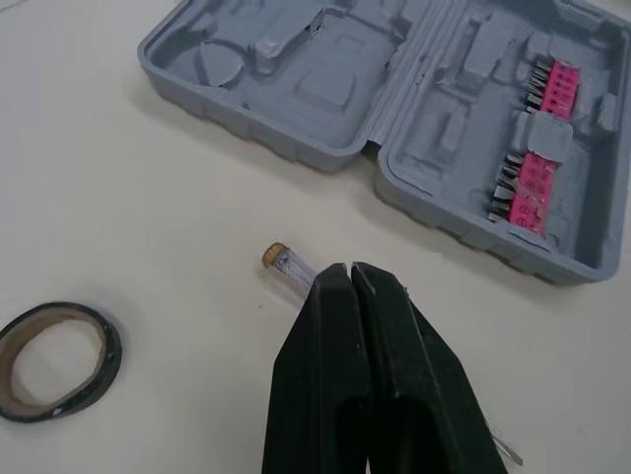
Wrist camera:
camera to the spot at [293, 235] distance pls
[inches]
7.3
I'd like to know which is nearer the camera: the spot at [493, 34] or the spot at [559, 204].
spot at [559, 204]
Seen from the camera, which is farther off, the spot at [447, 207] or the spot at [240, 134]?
spot at [240, 134]
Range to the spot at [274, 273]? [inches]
6.7
